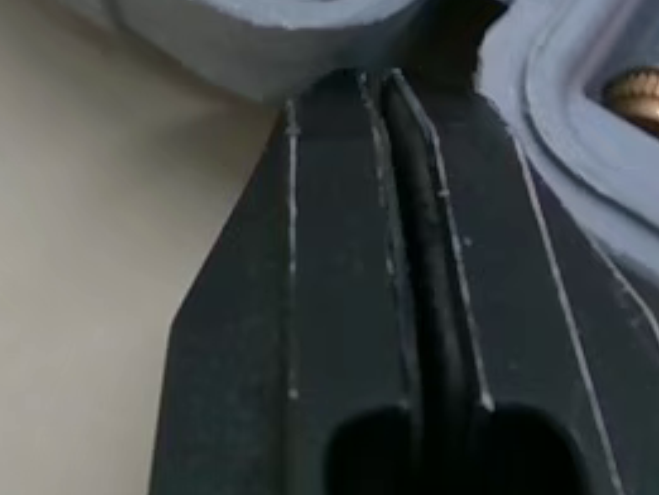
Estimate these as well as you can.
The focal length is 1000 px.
Which is closer: the spot at pixel x=501, y=279, the spot at pixel x=71, y=26? Return JSON.
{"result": "spot at pixel x=501, y=279"}

Which of the spot at pixel x=516, y=279 and the spot at pixel x=36, y=99 is at the front, depth-wise? Return JSON.
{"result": "spot at pixel x=516, y=279"}

What's the depth to the spot at pixel x=220, y=51, in inches? A rough figure will do. Return JSON.
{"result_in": 4}

What is the depth value of the spot at pixel x=622, y=8, in inches? A rough figure will do. Return JSON.
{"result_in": 4}

The spot at pixel x=357, y=44 — depth, in inches? A rough figure will do. Return JSON.
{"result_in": 4}

Please compute the straight-line distance between the spot at pixel x=516, y=279 and the spot at pixel x=220, y=51. Measure in inches. A rough figure will do. Return JSON.
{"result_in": 2}

